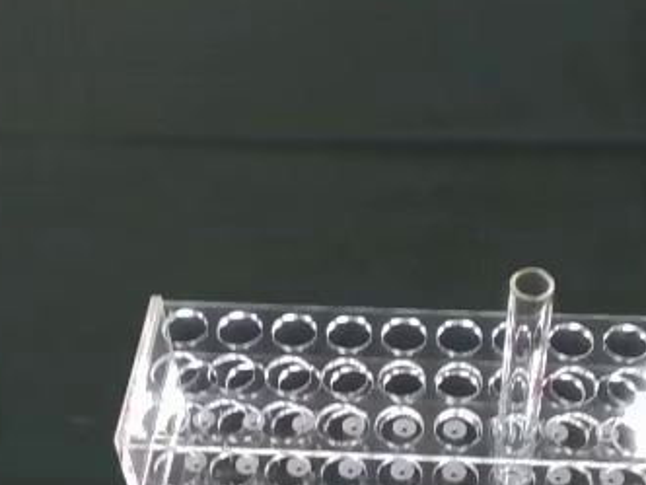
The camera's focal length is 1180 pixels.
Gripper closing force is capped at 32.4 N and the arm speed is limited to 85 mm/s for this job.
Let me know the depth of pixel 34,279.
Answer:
25.2 in
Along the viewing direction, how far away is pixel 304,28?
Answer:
31.7 in
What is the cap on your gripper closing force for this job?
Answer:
My gripper closing force is capped at 32.4 N.
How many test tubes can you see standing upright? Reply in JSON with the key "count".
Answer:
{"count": 1}
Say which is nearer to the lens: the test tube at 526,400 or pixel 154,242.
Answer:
The test tube at 526,400
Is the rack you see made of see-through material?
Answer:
Yes, it is transparent.
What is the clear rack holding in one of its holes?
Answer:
A glass test tube.
